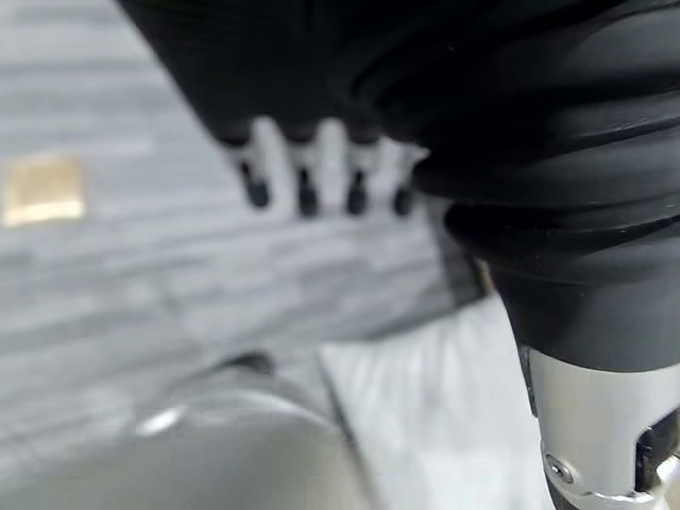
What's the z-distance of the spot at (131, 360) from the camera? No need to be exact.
From the viewpoint of this photo, the spot at (131, 360) is 22 inches away.
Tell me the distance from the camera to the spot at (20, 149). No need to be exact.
In this image, the depth of the spot at (20, 149) is roughly 23 inches.
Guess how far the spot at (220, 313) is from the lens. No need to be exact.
Along the camera's viewing axis, the spot at (220, 313) is 24 inches out.
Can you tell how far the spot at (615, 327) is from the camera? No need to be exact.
Looking through the camera, the spot at (615, 327) is about 3 inches away.
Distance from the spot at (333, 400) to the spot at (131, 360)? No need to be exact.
The distance separating the spot at (131, 360) and the spot at (333, 400) is roughly 14 inches.
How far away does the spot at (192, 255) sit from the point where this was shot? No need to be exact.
The spot at (192, 255) appears at a camera distance of 24 inches.
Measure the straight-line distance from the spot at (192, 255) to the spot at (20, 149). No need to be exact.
Straight-line distance, the spot at (192, 255) to the spot at (20, 149): 14 inches.
